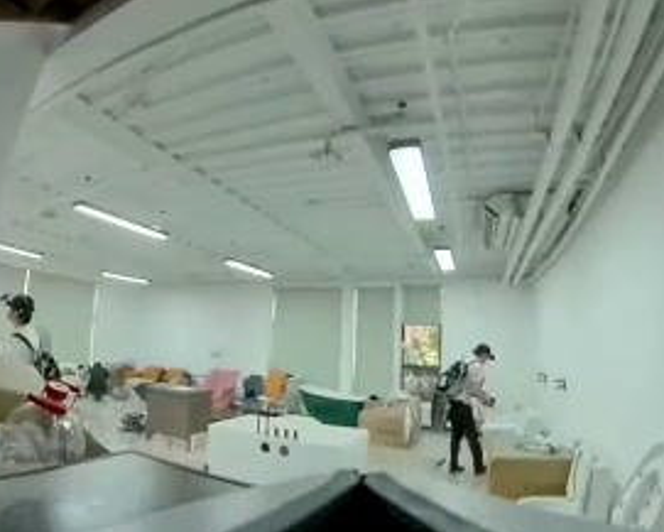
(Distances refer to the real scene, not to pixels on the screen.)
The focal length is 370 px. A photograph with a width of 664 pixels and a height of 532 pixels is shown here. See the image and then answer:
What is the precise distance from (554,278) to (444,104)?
289.3 centimetres

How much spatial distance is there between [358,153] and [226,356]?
438.3cm

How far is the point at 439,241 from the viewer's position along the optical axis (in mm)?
4568

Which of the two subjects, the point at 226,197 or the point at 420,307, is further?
the point at 420,307

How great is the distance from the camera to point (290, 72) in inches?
75.91

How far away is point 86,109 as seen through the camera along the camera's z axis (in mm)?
2119

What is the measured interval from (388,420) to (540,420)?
2074 millimetres

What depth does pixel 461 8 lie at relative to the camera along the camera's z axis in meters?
1.388

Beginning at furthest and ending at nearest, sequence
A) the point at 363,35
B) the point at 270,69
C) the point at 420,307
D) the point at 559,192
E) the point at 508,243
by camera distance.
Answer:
the point at 420,307 > the point at 508,243 > the point at 559,192 > the point at 270,69 > the point at 363,35

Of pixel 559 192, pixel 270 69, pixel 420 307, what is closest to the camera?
pixel 270 69

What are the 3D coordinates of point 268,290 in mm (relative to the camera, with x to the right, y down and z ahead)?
(-1026, 389, 5892)

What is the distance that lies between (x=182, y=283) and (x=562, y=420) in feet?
18.972

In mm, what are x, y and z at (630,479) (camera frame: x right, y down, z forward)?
(1429, 1019, 1283)

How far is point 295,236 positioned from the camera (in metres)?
4.739

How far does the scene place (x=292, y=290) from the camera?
5.953 meters

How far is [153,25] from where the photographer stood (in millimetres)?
1306

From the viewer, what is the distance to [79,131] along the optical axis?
2145 millimetres

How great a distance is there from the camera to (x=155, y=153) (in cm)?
272.4

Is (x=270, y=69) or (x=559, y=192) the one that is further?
(x=559, y=192)

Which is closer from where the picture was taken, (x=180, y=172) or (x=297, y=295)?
(x=180, y=172)

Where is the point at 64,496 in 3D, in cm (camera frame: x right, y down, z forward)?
(-47.6, 39.1, 50.4)

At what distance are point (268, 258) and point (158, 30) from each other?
4.021 meters

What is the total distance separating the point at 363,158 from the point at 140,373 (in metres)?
5.263
